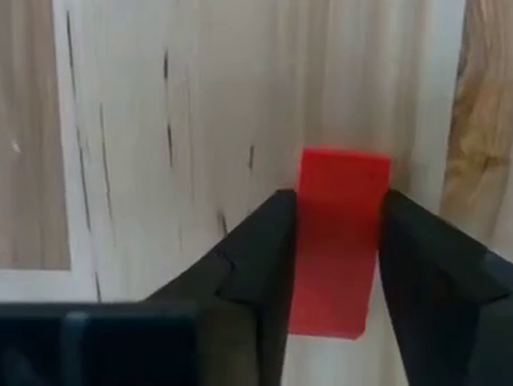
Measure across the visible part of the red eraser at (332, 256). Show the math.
True size: about 4.0 cm
Edges: (322, 336), (347, 150)
Size in the image = sqrt((347 - 322)^2 + (336 - 150)^2) = 188 px
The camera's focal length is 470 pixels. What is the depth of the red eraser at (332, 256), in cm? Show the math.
Depth = focal length * true size / size in the image = 470 * 4.0 / 188 = 10.0 cm
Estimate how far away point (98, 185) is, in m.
0.10
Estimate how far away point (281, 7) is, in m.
0.09
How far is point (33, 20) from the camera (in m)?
0.09
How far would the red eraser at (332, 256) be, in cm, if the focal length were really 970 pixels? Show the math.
Depth = focal length * true size / size in the image = 970 * 4.0 / 188 = 20.6 cm
